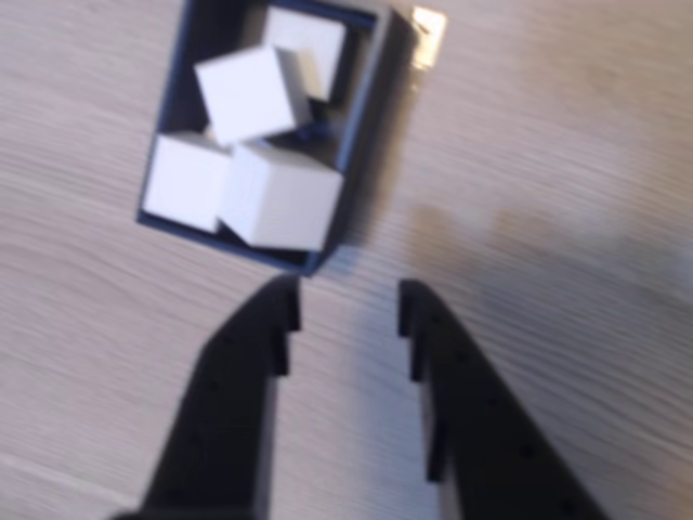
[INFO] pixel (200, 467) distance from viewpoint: 0.07 m.
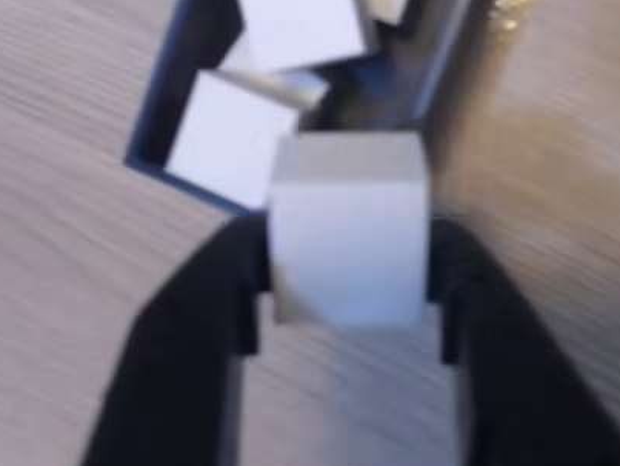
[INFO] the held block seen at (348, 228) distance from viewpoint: 0.12 m.
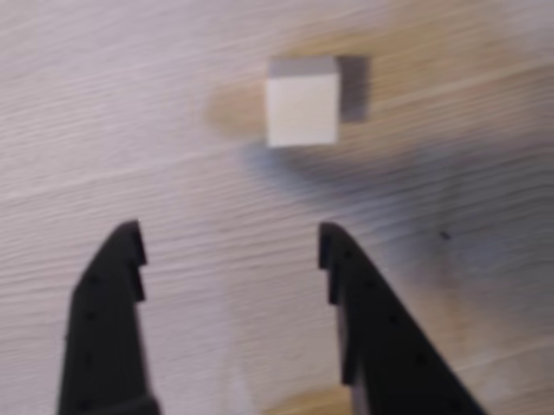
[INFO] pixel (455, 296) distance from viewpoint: 0.20 m.
